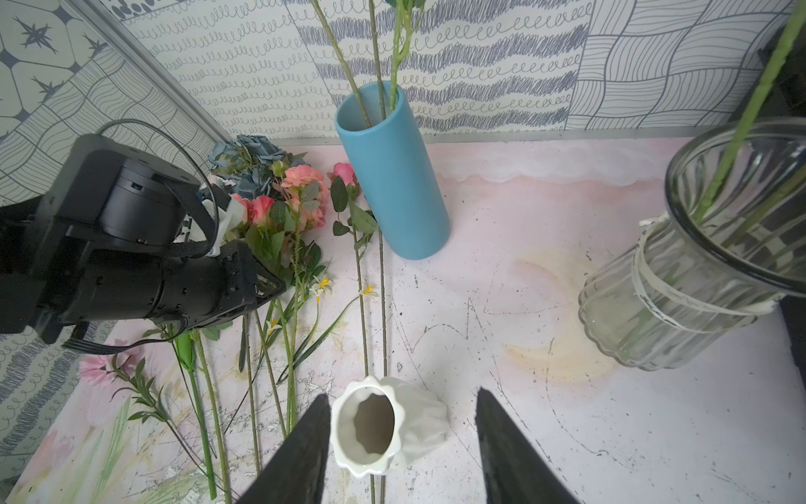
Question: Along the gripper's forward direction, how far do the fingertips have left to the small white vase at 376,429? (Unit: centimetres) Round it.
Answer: About 6 centimetres, forward only.

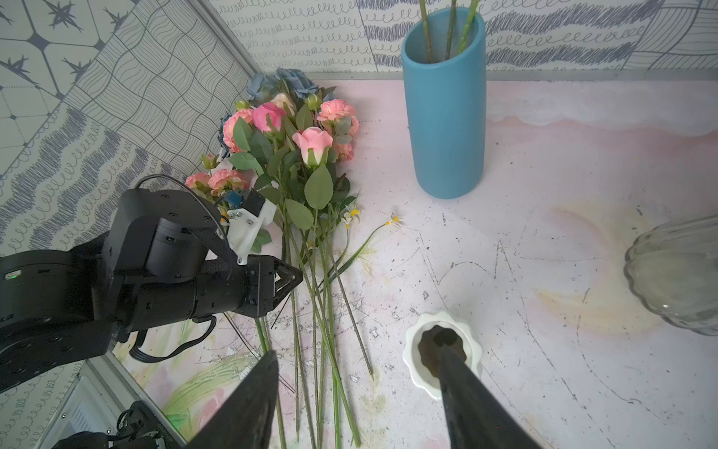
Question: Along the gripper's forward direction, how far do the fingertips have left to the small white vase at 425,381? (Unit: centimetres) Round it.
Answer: About 4 centimetres, forward only.

